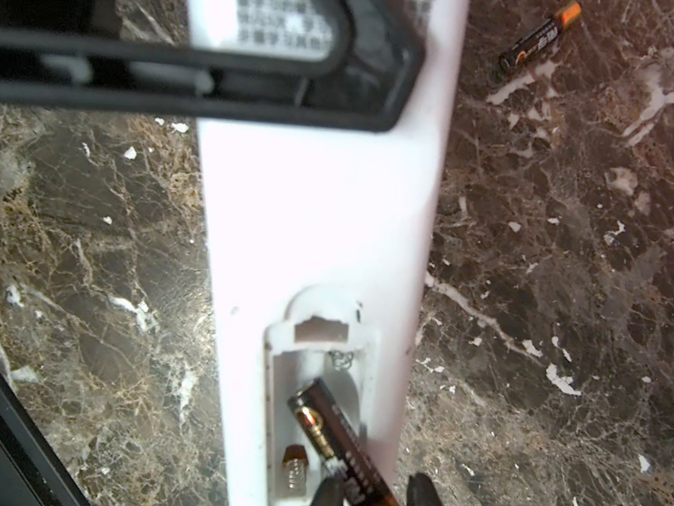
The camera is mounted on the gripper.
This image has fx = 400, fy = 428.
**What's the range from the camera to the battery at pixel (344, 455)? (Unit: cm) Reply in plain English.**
Estimated at 9.3 centimetres.

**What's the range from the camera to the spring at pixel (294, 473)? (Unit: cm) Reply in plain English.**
Estimated at 11.4 centimetres.

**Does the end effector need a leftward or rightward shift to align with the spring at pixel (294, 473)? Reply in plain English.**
Looks like left.

